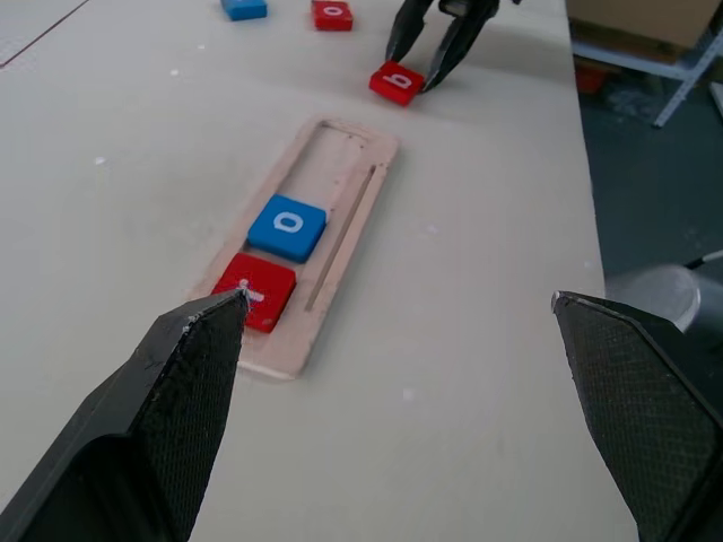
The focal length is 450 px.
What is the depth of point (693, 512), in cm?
6.0
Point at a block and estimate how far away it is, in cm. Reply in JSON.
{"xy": [287, 230], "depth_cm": 22.6}
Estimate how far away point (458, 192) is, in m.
0.275
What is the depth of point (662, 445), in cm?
6.6
